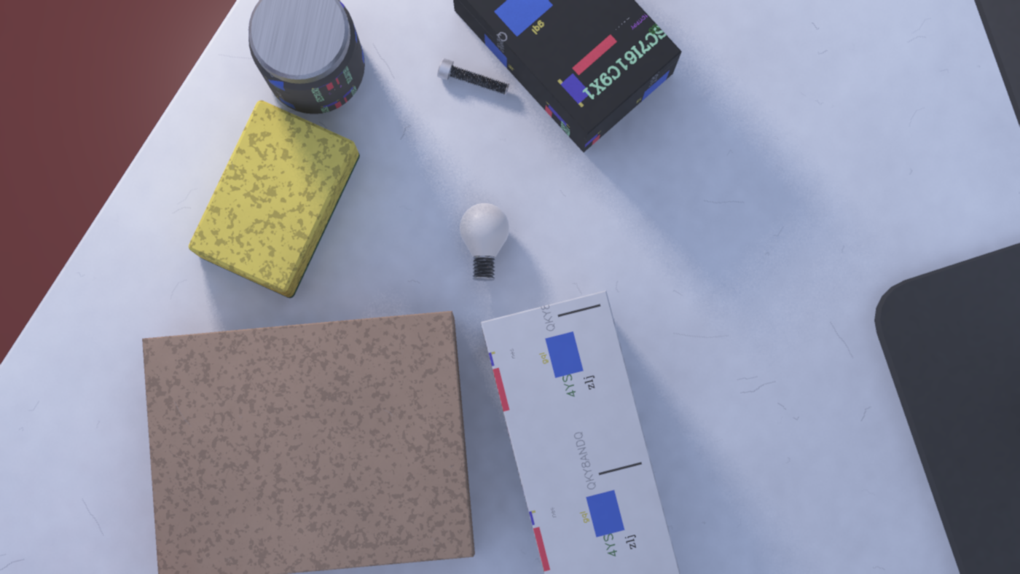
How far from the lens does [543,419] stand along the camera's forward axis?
1046 mm

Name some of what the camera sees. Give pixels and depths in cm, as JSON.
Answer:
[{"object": "bulb", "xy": [484, 237], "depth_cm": 110.1}, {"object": "jar", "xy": [307, 52], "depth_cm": 104.6}]

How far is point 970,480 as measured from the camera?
1104 millimetres

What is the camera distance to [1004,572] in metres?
1.098

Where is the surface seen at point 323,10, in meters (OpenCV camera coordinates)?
(-0.107, -0.158, 1.048)

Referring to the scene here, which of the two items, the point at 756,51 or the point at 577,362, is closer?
the point at 577,362

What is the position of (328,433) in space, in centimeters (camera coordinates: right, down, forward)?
(-10.6, 8.5, 106.6)

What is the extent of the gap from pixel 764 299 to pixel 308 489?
30.1 centimetres

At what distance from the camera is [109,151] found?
192.1 centimetres

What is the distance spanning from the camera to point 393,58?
114.2 centimetres

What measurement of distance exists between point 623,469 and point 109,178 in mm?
1023

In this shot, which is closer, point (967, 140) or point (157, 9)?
point (967, 140)

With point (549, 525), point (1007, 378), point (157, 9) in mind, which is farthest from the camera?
point (157, 9)

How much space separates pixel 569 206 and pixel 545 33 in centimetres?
11.3

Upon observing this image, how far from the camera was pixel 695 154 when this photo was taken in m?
1.135

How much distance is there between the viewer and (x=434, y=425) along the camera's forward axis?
1.067m

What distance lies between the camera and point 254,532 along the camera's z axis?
1.060 metres

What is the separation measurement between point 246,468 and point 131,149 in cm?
92.6
